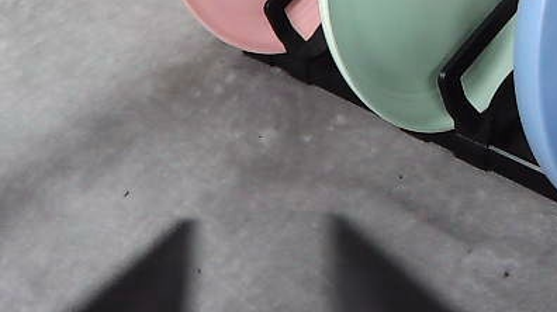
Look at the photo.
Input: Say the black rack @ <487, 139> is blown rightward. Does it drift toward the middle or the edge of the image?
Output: The edge
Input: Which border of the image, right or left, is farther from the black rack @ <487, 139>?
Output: Left
